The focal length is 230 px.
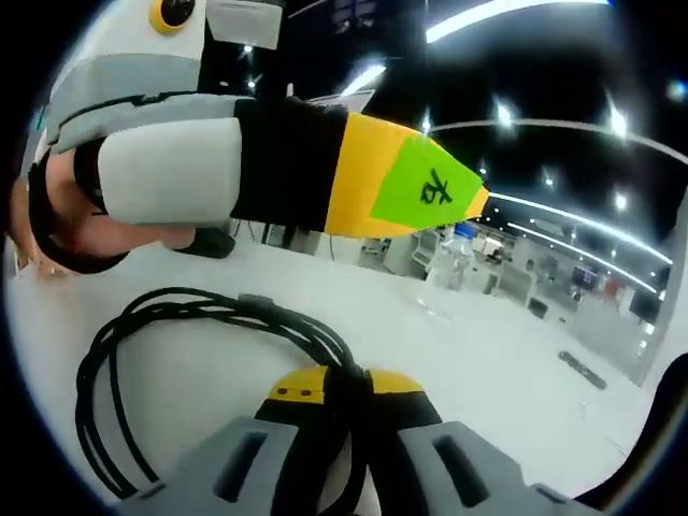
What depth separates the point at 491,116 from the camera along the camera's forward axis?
235.1 centimetres

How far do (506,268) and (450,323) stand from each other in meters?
2.142

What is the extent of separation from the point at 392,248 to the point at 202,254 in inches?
142.37

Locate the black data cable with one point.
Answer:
(114,372)

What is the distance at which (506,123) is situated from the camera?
6.900 ft

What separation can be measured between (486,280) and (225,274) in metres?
2.494

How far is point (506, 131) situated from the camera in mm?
2563

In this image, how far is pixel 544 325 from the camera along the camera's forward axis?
20.67 inches

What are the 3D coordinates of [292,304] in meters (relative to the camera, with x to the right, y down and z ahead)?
(-0.062, 0.045, 0.213)

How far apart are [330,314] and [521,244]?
5.824 metres

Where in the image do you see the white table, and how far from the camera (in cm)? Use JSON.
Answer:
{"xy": [484, 355], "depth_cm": 23.5}

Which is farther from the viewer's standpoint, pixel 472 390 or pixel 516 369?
pixel 516 369

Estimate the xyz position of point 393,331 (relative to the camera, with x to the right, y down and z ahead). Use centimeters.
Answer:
(4.0, 7.8, 23.3)

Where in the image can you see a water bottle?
[452, 263]

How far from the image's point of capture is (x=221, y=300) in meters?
0.148

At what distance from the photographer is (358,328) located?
21.4cm

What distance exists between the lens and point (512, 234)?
4490mm

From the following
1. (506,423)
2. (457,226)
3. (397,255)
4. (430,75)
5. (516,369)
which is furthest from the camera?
(397,255)

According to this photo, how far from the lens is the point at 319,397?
7.3cm

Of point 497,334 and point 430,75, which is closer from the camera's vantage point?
point 497,334
